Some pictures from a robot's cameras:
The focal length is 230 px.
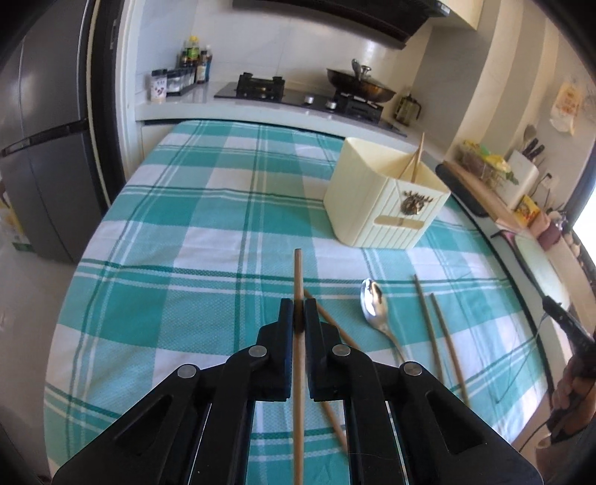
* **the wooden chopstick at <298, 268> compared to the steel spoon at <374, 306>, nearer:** wooden chopstick
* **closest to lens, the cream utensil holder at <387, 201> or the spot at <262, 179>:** cream utensil holder at <387, 201>
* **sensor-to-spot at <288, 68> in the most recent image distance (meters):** 0.921
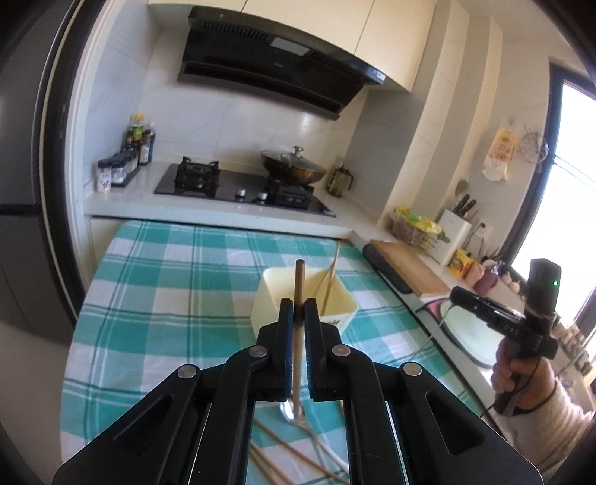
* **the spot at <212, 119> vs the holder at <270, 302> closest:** holder at <270, 302>
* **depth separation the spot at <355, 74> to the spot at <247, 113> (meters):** 0.207
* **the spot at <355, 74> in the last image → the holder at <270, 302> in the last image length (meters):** 1.076
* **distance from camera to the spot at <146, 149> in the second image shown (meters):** 0.852
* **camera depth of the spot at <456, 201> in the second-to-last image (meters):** 0.610
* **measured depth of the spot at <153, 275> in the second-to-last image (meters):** 0.231
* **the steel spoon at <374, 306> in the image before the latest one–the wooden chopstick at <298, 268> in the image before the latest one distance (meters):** 0.150
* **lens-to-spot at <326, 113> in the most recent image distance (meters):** 1.109
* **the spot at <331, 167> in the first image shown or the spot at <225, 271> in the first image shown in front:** spot at <225, 271> in the first image shown
